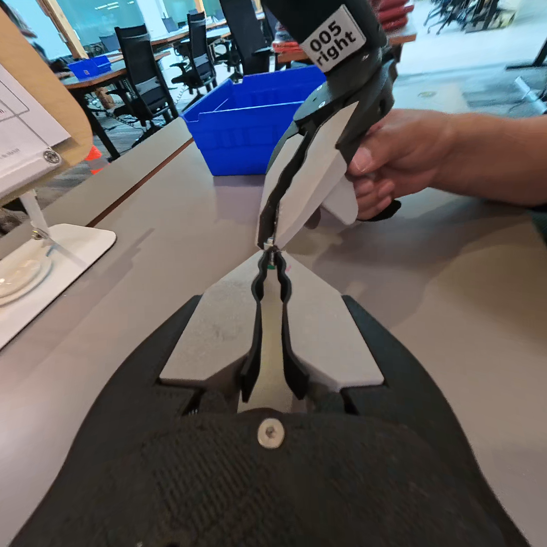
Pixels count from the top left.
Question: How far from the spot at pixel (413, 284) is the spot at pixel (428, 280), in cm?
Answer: roughly 1.5 cm

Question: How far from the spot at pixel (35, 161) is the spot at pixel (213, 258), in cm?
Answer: roughly 18.9 cm

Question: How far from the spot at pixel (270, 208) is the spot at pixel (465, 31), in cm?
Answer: roughly 677.1 cm

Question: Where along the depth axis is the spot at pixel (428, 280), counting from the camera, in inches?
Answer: It's about 8.5 in away.

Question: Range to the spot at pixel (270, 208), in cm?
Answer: Its depth is about 15.2 cm.

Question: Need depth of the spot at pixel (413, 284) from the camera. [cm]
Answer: The spot at pixel (413, 284) sits about 21.6 cm away.

